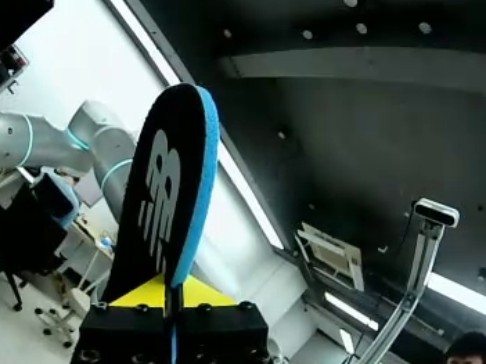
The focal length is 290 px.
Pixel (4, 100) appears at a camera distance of 209.7 cm.
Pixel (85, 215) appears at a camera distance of 291.2 cm.
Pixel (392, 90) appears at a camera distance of 218.5 cm.
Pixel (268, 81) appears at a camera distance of 338.5 cm.
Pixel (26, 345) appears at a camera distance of 138.1 cm.
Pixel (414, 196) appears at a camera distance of 271.6 cm.
